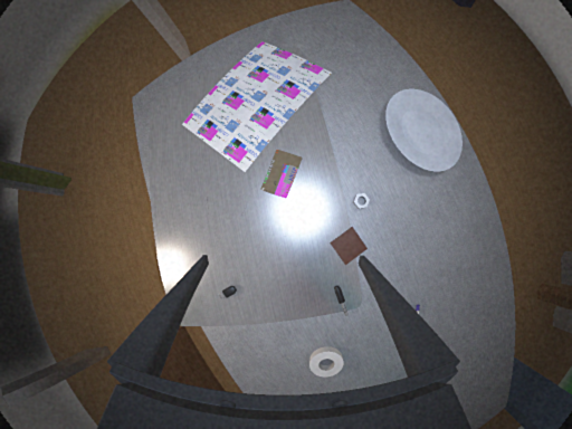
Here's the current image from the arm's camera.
Input: Which is nearer to the fingertips of the gripper, the sheet of paper at (x=254, y=102) or the nut at (x=365, y=200)?
Output: nut
Input: Which is nearer to the fingertips of the gripper, the roll of tape at (x=325, y=369) or the plate at (x=423, y=130)?
Output: roll of tape
Input: Shift needed to aim at the card at (x=282, y=173), excluding any forward motion (centimetres)? Number only. Positive means right and up.
Output: [-0.3, 0.2]
Input: Along the gripper's pointing direction, how far is the fingertip plane from the tile at (x=349, y=245) (centimetres)? Number only.
Output: 20.8
Input: Sideways distance, fingertips to the plug at (x=341, y=298) (centimetres)? Number only. Use signs: + is right.
Output: 10.4
